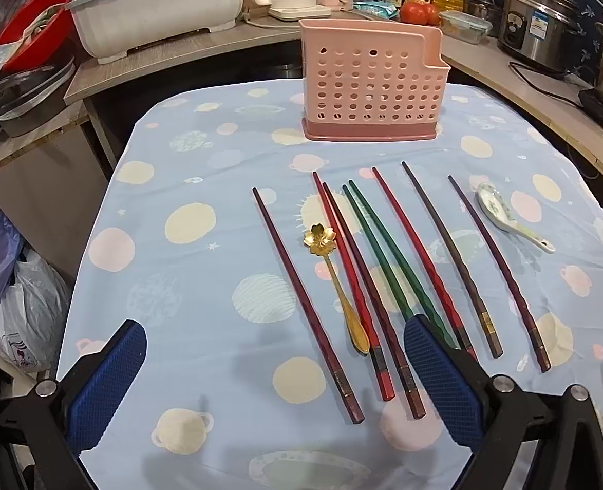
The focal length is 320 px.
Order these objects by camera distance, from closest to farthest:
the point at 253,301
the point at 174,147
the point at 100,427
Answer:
the point at 100,427, the point at 253,301, the point at 174,147

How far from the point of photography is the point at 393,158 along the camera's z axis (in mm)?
357

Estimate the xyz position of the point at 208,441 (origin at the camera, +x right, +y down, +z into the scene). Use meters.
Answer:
(-0.057, 0.130, 0.171)

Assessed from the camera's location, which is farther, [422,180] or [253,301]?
[422,180]

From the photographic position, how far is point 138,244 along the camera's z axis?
0.894 feet

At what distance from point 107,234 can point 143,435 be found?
19.3 centimetres

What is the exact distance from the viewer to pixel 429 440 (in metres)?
0.170

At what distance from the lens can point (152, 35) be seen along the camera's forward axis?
0.518m

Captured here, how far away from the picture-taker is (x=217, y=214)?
299 millimetres

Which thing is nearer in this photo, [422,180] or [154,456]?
[154,456]

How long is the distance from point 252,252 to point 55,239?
754 millimetres

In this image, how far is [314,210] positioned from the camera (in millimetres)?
302

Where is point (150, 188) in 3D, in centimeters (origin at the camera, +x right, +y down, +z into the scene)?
(-17.0, -6.3, 32.4)

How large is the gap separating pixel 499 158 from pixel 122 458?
52.1cm

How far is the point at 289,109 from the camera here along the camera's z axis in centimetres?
43.7

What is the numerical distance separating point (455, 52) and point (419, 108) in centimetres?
42.9

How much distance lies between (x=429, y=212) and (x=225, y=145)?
0.255 metres

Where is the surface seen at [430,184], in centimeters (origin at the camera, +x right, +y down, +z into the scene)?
(14.5, -6.5, 32.9)

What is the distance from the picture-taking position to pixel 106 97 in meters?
0.516

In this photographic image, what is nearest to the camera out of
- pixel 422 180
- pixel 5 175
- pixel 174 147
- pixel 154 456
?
pixel 154 456

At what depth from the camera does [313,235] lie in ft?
0.905

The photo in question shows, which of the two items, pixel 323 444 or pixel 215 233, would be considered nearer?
pixel 323 444

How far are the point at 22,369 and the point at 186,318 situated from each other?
88.9cm
